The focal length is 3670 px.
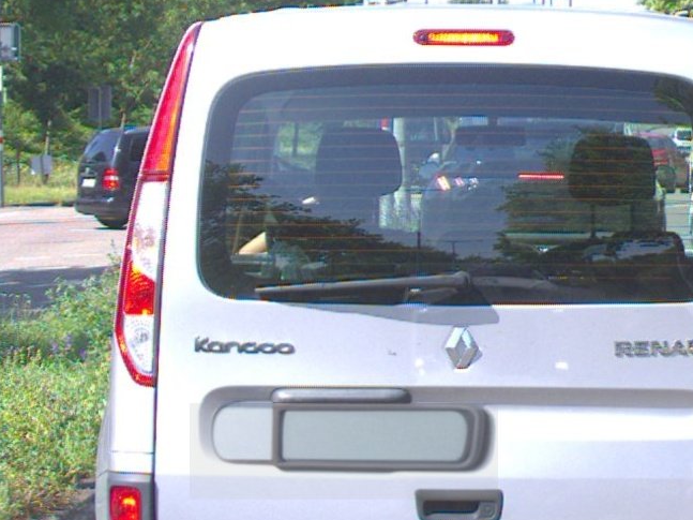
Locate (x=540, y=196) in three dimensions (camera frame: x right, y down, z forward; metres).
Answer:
(0.43, -0.14, 8.14)

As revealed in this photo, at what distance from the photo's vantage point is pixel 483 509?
8071 millimetres

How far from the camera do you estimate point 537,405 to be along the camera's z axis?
8082 millimetres

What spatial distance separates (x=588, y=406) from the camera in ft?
26.4

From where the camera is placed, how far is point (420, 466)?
814 centimetres

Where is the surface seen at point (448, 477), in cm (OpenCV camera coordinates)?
(23, 48, 811)

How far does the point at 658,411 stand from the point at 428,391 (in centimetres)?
51

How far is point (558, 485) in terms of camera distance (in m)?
8.09

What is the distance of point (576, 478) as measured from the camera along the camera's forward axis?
8352 mm

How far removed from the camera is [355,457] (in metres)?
8.23

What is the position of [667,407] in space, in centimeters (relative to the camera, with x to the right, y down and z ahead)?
(71, 32, 805)

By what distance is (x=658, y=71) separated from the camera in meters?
8.13

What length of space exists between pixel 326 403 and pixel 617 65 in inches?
38.7

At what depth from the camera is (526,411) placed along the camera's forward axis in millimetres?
8084
